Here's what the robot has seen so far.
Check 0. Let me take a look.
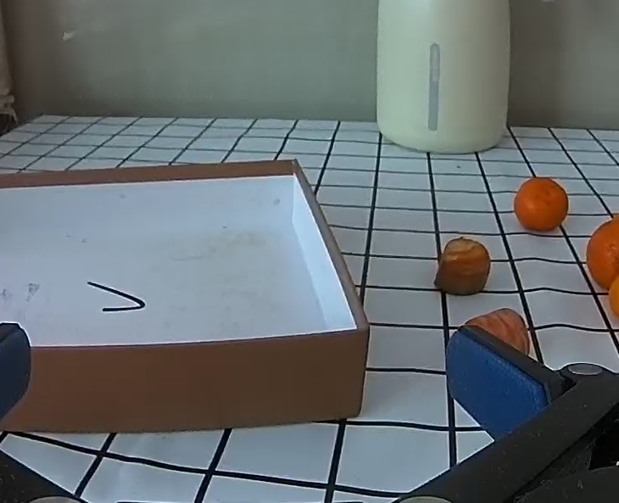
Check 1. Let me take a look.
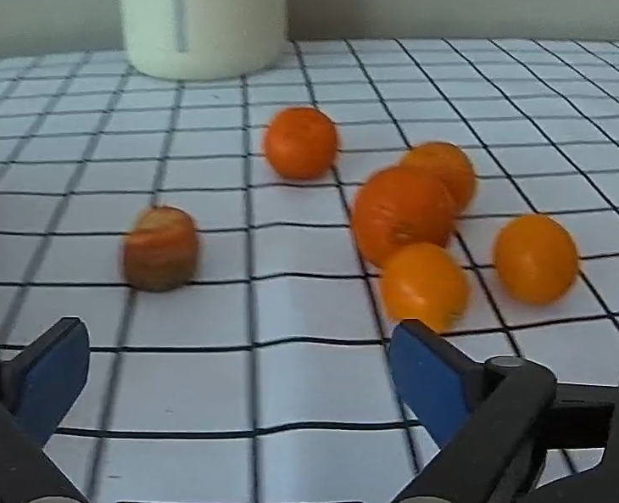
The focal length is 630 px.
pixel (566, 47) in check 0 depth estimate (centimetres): 65
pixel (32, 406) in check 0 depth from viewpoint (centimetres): 24
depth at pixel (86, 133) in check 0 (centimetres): 66
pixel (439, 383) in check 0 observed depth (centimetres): 29
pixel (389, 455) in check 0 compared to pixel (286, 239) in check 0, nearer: pixel (389, 455) in check 0
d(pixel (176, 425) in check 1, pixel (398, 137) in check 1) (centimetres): 24
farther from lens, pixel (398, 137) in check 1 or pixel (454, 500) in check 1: pixel (398, 137) in check 1
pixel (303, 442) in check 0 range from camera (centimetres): 26
